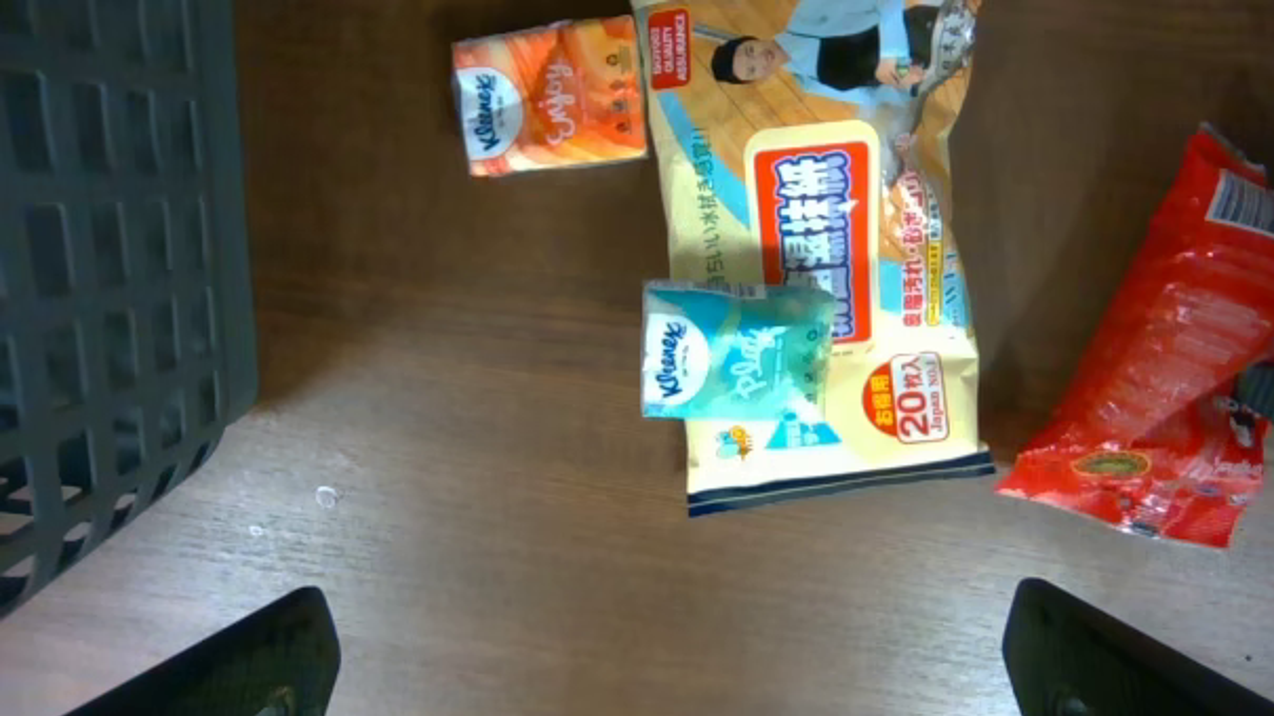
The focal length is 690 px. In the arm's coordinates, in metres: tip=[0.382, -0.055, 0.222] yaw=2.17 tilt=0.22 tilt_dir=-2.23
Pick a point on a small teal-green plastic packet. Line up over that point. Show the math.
Small teal-green plastic packet: pixel (738, 337)
Going straight down, the gripper lands at: (703, 358)
Error right in the image ~ 0.013 m
Error up in the image ~ 0.009 m
Image right, in the arm's axes = (cos(yaw), sin(yaw)) = (cos(2.17), sin(2.17)) = (-0.564, 0.826)
Image up, in the arm's axes = (-sin(yaw), cos(yaw)) = (-0.826, -0.564)
Move = error right * image right + error up * image up = 0.013 * (-0.564, 0.826) + 0.009 * (-0.826, -0.564) = (-0.015, 0.006) m
Goal = tip + move = (0.382, -0.055) + (-0.015, 0.006) = (0.367, -0.049) m
Length of the move = sqrt((-0.015)**2 + 0.006**2) = 0.016 m
Lined up before the move (within 0.02 m)? 0.016 < 0.02, so yes
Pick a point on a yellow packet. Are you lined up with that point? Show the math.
Yellow packet: pixel (807, 91)
Going straight down, the gripper lands at: (703, 358)
Error right in the image ~ 0.036 m
Error up in the image ~ 0.099 m
Image right, in the arm's axes = (cos(yaw), sin(yaw)) = (cos(2.17), sin(2.17)) = (-0.564, 0.826)
Image up, in the arm's axes = (-sin(yaw), cos(yaw)) = (-0.826, -0.564)
Move = error right * image right + error up * image up = 0.036 * (-0.564, 0.826) + 0.099 * (-0.826, -0.564) = (-0.102, -0.026) m
Goal = tip + move = (0.382, -0.055) + (-0.102, -0.026) = (0.280, -0.081) m
Length of the move = sqrt((-0.102)**2 + (-0.026)**2) = 0.105 m
Lined up (within 0.02 m)? 0.105 >= 0.02, so no
